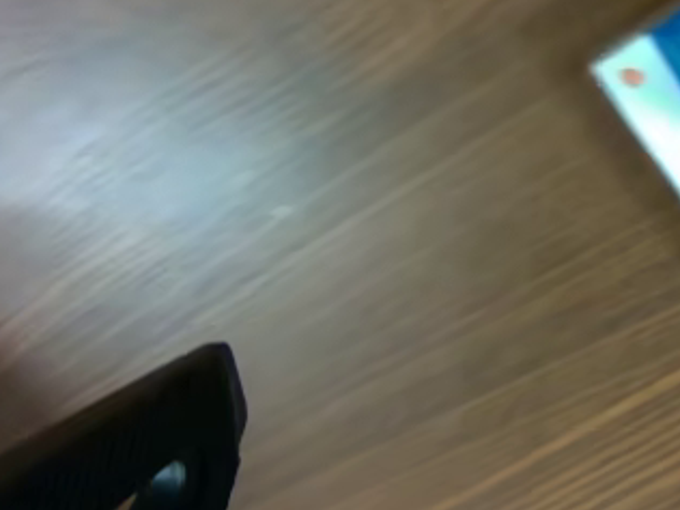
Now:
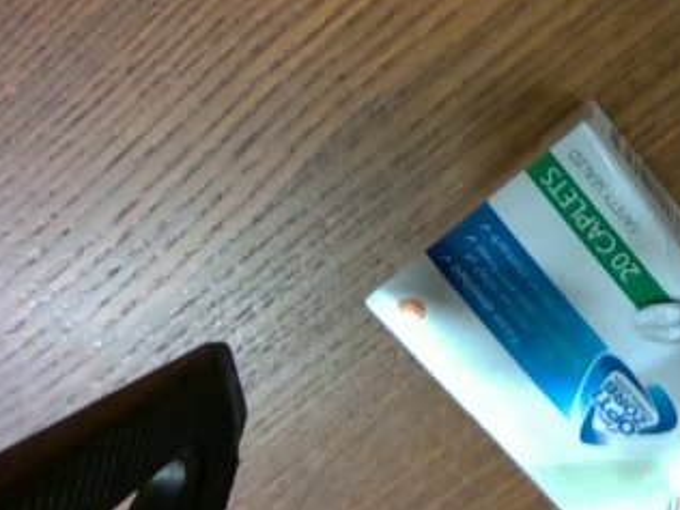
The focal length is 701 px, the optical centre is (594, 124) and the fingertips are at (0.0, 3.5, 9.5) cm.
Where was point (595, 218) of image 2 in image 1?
out of view
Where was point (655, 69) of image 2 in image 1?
out of view
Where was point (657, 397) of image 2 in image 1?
out of view
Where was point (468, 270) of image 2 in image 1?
out of view
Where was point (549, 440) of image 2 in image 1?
out of view
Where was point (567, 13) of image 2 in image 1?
out of view
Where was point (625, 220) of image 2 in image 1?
out of view
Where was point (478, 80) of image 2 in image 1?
out of view
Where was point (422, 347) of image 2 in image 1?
[635, 107]
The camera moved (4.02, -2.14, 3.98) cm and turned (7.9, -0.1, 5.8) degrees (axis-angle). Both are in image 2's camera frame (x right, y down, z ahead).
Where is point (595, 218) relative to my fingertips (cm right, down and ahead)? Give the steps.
Match in image 1: out of view, so can't triangulate
Depth by eye ≈ 11.4 cm
Right of the camera = (x - centre x) · depth / focal length = (595 - 594) · 11.4 / 701 = 0.0 cm
Down from the camera = (y - centre y) · depth / focal length = (218 - 124) · 11.4 / 701 = 1.5 cm
Offset = (right, down, depth) - fingertips = (0.0, 1.5, 11.4) - (0.0, 3.5, 9.5) = (0.0, -2.0, 1.9) cm
Between the fingers? no
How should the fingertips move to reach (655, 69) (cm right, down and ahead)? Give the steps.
Match in image 1: out of view, so can't triangulate
Depth by eye ≈ 13.8 cm
Right of the camera = (x - centre x) · depth / focal length = (655 - 594) · 13.8 / 701 = 1.2 cm
Down from the camera = (y - centre y) · depth / focal length = (69 - 124) · 13.8 / 701 = -1.1 cm
Offset = (right, down, depth) - fingertips = (1.2, -1.1, 13.8) - (0.0, 3.5, 9.5) = (1.2, -4.6, 4.3) cm
Between the fingers? no
